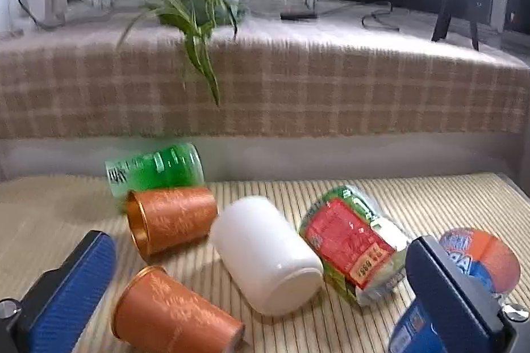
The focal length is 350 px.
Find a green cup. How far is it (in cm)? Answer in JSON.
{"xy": [157, 170], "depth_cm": 40.3}
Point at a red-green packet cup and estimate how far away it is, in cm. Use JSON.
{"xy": [353, 244], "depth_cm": 28.2}
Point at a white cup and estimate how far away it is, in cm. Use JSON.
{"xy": [268, 261], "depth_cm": 26.5}
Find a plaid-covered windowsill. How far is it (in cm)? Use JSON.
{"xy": [257, 85], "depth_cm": 45.0}
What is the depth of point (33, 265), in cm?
30.1
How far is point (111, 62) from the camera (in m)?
0.413
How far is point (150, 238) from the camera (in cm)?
31.1
